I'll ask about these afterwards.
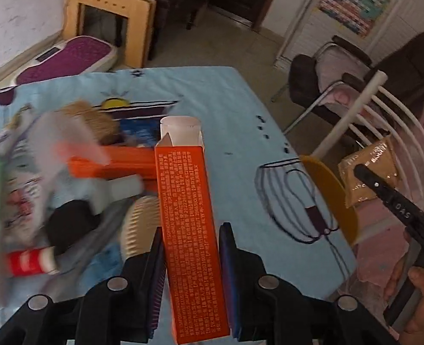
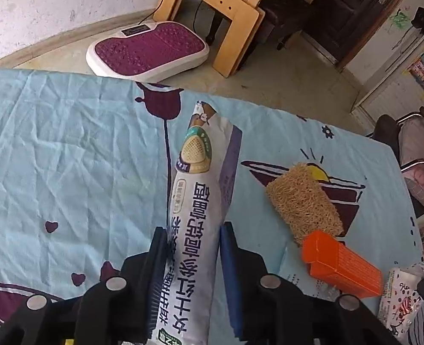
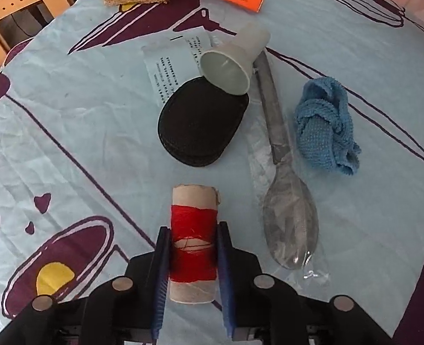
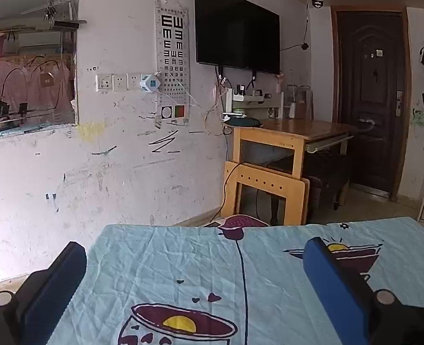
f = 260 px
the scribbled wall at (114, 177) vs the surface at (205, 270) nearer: surface at (205, 270)
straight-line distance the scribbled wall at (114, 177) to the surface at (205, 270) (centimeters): 117.7
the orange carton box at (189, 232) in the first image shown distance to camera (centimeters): 11.0
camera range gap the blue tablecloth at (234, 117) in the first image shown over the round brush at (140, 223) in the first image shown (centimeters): 17.7
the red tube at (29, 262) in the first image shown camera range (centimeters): 16.8
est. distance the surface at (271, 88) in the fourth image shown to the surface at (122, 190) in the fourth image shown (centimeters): 151.7
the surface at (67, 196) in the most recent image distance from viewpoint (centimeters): 118.1
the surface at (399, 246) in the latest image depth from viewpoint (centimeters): 33.6
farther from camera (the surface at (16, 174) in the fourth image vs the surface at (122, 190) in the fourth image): surface at (122, 190) in the fourth image
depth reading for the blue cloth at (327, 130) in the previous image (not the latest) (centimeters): 12.6
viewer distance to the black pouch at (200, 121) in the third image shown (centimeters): 14.5
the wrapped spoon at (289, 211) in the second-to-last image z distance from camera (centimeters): 12.8
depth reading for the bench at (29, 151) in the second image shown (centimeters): 14.8
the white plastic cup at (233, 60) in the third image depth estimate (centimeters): 13.3
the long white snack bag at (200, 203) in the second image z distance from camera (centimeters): 11.4
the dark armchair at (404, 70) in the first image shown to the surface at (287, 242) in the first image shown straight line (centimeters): 134.2
